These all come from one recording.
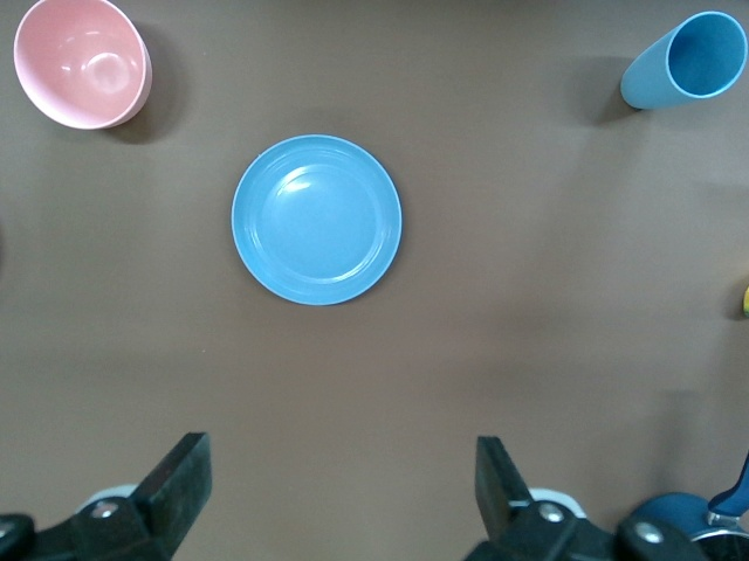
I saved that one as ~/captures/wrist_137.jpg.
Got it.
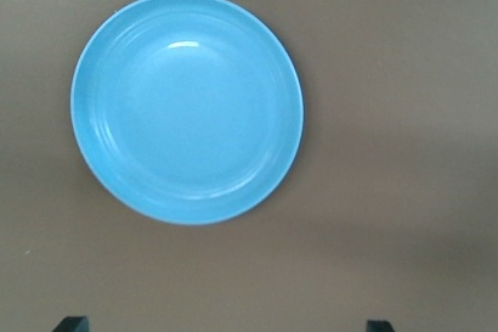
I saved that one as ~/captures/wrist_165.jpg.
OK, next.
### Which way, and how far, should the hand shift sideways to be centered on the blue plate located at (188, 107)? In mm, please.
Should be 53 millimetres to the left.

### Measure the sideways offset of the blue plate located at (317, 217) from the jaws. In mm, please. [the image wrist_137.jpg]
Close to 58 millimetres to the left.

